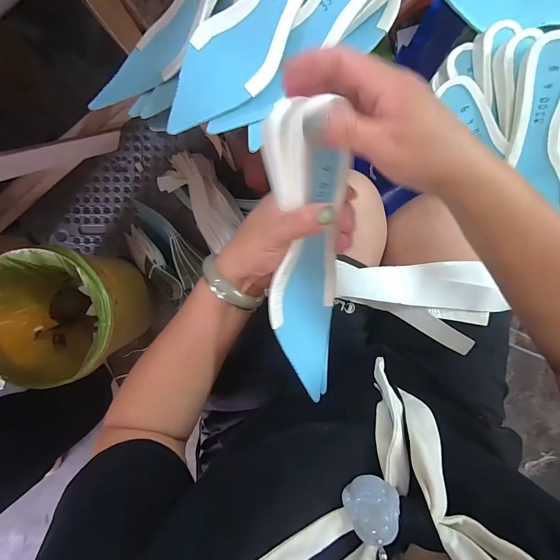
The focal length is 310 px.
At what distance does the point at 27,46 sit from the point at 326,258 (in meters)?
1.084

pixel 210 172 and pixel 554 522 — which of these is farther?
pixel 210 172

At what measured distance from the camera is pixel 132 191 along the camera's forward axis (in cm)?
85.0

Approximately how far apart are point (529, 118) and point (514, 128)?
0.016 m

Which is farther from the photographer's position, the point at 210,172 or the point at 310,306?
the point at 210,172

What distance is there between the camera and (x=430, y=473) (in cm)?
19.2

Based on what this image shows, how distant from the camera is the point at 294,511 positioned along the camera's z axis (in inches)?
7.24

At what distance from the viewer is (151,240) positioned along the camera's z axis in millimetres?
795

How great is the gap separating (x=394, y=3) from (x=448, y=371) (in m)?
0.443

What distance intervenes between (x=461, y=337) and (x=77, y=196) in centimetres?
95.3

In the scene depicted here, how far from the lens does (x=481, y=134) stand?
387 millimetres

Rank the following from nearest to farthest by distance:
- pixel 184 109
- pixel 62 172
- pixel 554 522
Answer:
pixel 554 522, pixel 184 109, pixel 62 172

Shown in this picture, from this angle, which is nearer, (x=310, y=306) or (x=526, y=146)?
(x=310, y=306)

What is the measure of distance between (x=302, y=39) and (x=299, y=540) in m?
0.425

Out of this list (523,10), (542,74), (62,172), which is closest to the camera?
(542,74)

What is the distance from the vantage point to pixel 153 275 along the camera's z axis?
797mm

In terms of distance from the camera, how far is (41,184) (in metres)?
0.663

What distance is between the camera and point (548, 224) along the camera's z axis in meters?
0.221

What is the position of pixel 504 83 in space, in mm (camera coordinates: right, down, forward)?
(266, -233, 369)

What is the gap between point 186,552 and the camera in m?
0.164

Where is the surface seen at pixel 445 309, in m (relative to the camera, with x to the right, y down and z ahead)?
(0.208, 0.037, 0.393)

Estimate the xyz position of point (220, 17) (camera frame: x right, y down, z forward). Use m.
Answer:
(-0.058, -0.257, 0.305)

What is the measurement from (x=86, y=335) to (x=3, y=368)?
159 millimetres
